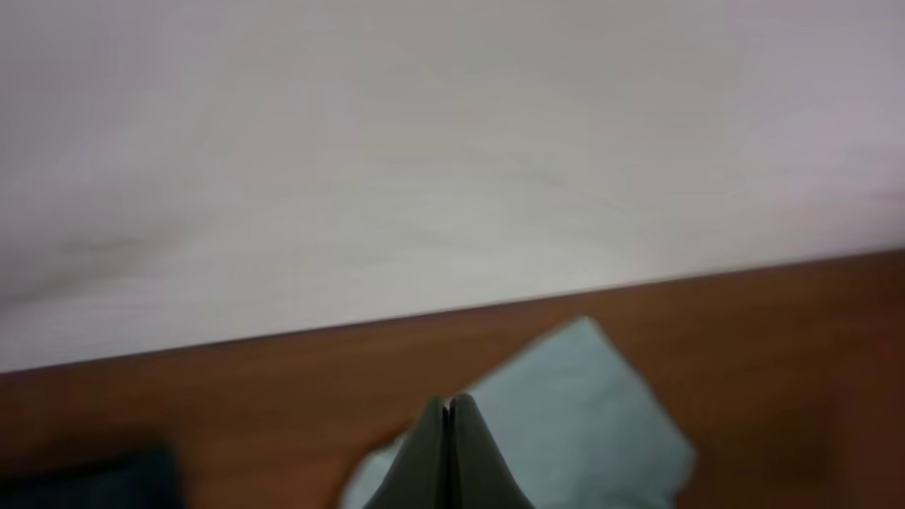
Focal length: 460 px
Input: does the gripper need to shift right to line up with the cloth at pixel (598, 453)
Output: yes
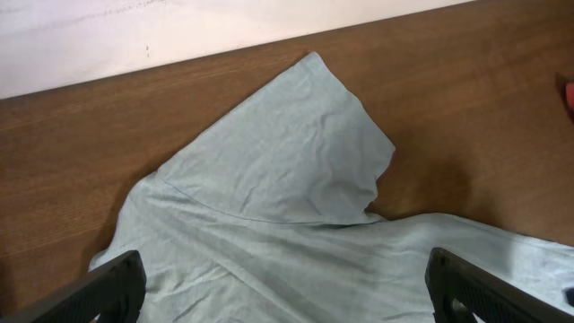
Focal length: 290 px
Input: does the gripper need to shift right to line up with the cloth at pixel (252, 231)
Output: no
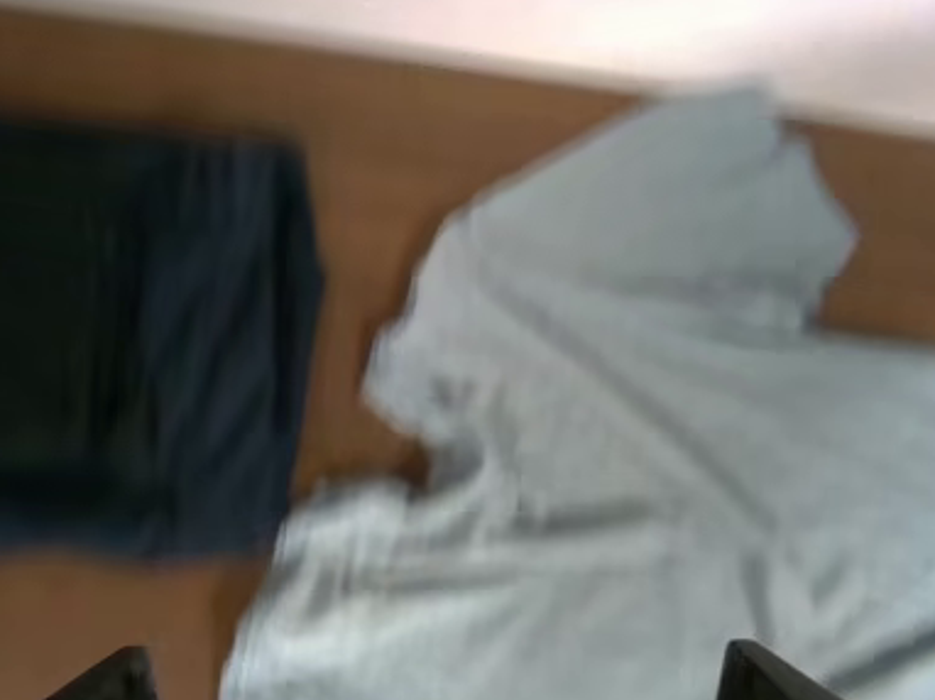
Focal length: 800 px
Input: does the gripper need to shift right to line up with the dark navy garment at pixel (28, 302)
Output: no
